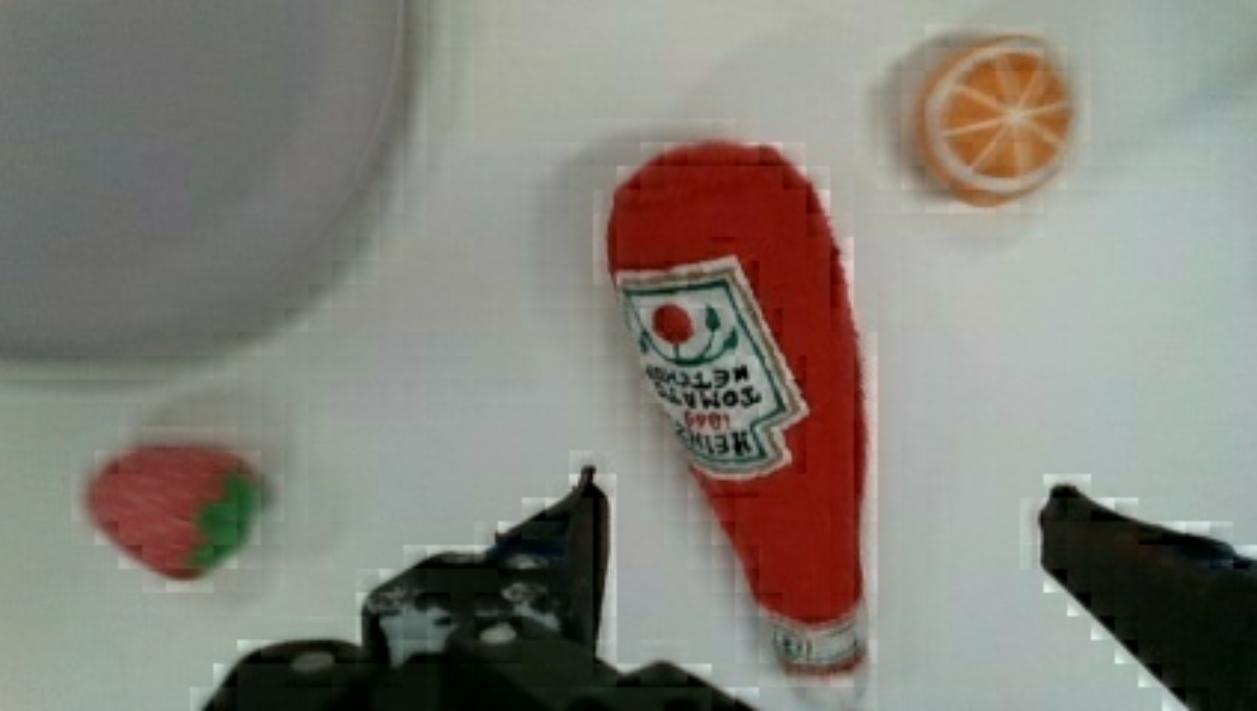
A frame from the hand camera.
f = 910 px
Operator: Cutting a strip off one side of this photo to lose the strawberry near (170, 513) but keep the ketchup near (751, 445), which side should I cut, right or left?
Robot: left
Operator: The orange slice near (994, 119) is not as close as the ketchup near (751, 445) to which side edge of the photo, right or left?
Robot: left
Operator: If this image loads line by line from the top down, which of the ketchup near (751, 445) or the orange slice near (994, 119) appears on screen first?
Robot: the orange slice
Operator: Suppose this picture is shown in an ordinary, unmirrored preview. Does the strawberry near (170, 513) appear on the right or left side of the orange slice near (994, 119)?
Robot: left
Operator: If the image is read out row by row starting from the top, is the strawberry near (170, 513) reached before the orange slice near (994, 119)?
Robot: no
